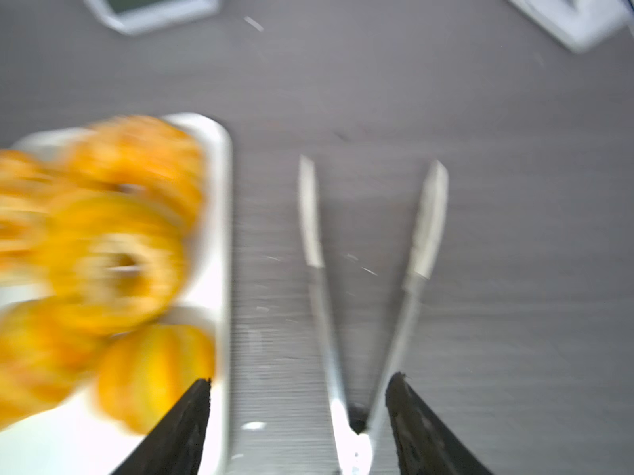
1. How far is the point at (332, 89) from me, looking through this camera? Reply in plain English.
The point at (332, 89) sits 28.3 cm from the camera.
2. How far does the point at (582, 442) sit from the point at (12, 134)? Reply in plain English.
The estimated distance from the point at (582, 442) to the point at (12, 134) is 58.3 cm.
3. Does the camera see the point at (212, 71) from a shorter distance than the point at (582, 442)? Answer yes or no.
no
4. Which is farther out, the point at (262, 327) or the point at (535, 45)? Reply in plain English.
Depth comparison of the point at (262, 327) and the point at (535, 45): the farther is the point at (535, 45).
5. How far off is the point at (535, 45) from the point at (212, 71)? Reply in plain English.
Taking depth into account, the point at (212, 71) and the point at (535, 45) are 34.1 cm apart.
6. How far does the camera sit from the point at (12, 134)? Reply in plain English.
From the viewpoint of this photo, the point at (12, 134) is 27.7 cm away.
